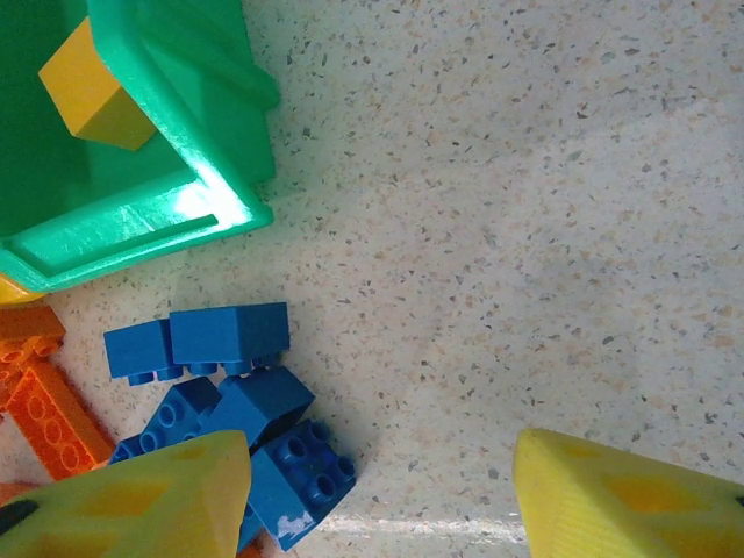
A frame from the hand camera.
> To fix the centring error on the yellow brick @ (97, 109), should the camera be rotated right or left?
Left
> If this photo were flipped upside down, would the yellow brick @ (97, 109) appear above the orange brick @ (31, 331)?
No
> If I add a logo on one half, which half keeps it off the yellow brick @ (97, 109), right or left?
Right
